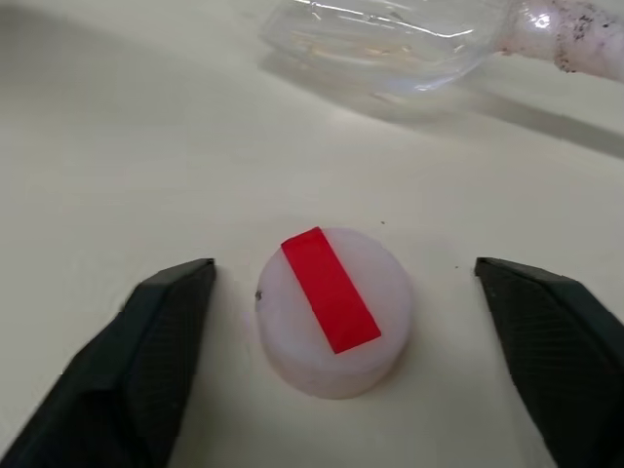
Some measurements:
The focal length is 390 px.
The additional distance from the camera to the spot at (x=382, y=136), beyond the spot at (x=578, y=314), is 80mm.
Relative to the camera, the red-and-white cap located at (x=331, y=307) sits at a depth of 80mm.
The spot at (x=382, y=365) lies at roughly 80mm from the camera.
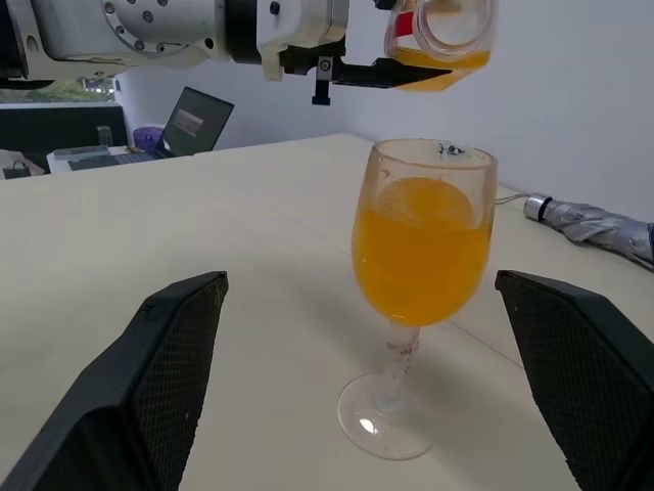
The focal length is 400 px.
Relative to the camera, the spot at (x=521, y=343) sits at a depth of 93mm.
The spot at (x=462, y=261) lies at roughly 185mm from the camera.
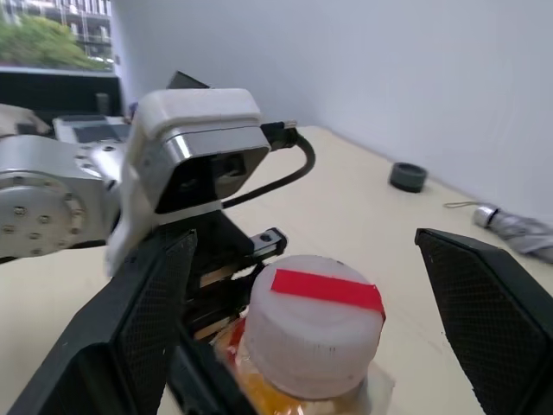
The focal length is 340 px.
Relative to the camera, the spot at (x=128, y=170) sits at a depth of 135mm.
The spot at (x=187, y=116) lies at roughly 115mm from the camera.
